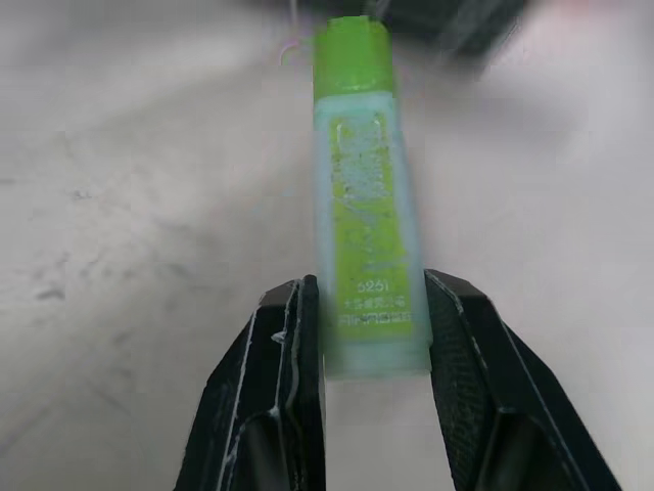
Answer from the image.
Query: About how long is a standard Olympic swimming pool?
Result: A standard Olympic swimming pool is 50 metres long.
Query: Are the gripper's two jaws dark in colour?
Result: Yes, they are black
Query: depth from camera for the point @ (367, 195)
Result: 9.4cm.
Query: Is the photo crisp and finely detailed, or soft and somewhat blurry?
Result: Soft and somewhat blurry
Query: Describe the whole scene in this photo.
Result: Two black gripper jaws are closed around the lower part of a slim, pale container with a bright green cap and a yellow-green label. Behind it is a pale, scuffed surface, with a blurry dark object at the top edge.
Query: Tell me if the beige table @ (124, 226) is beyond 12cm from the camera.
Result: Yes.
